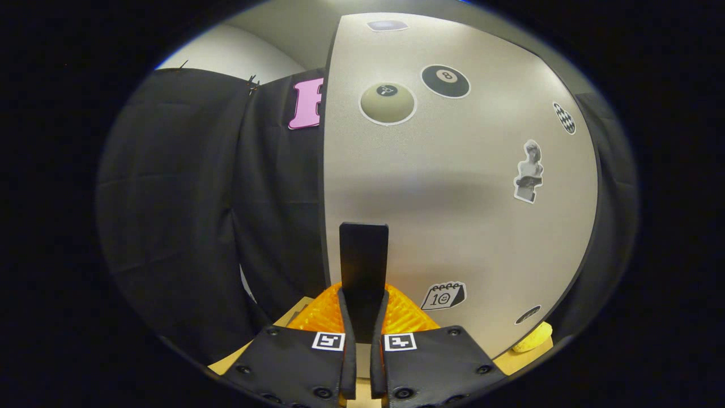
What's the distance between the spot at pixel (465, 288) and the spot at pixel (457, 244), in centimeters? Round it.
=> approx. 6 centimetres
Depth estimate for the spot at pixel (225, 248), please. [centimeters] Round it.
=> approx. 63 centimetres
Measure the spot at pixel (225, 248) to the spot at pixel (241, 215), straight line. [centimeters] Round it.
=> approx. 21 centimetres
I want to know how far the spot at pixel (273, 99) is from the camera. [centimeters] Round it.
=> approx. 56 centimetres
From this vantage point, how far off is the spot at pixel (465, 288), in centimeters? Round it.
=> approx. 14 centimetres
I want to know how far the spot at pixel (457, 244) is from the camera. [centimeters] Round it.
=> approx. 14 centimetres
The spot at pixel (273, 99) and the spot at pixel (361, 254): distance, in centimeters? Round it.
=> approx. 79 centimetres
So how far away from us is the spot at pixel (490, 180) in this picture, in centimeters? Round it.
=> approx. 12 centimetres
